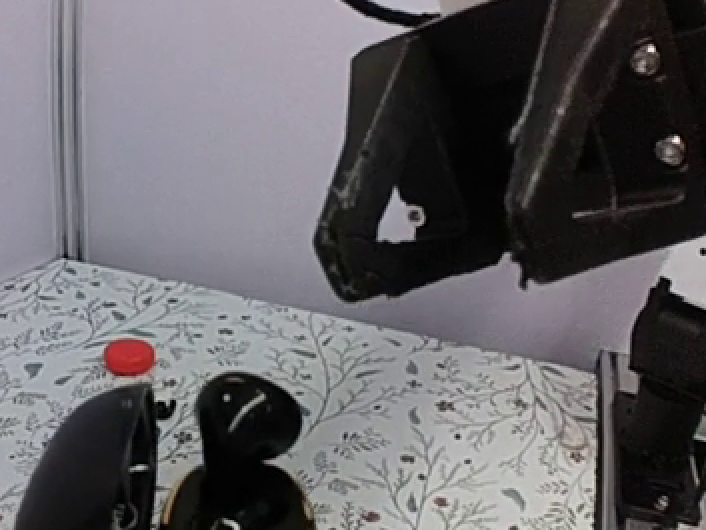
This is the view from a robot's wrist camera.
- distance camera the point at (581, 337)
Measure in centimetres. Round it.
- 76cm.
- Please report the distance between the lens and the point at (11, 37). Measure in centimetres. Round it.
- 76cm.
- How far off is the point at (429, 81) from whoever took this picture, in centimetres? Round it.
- About 17cm.
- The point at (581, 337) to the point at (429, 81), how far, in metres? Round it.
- The distance is about 0.65m.
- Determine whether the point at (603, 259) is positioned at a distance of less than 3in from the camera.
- No
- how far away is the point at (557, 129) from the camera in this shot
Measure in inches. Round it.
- It's about 4in away.
